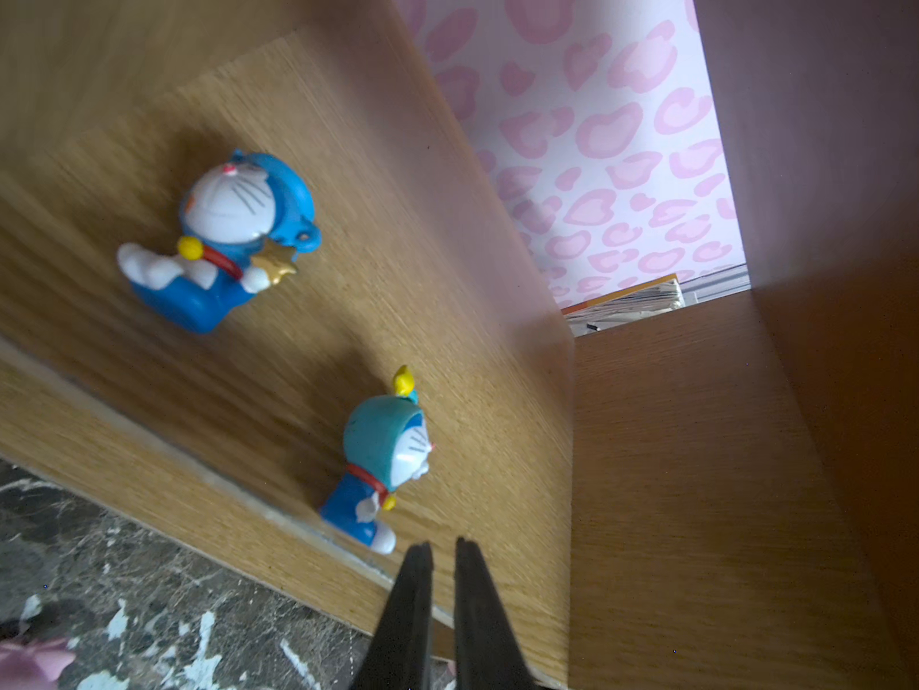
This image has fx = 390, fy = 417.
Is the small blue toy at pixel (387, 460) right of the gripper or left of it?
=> left
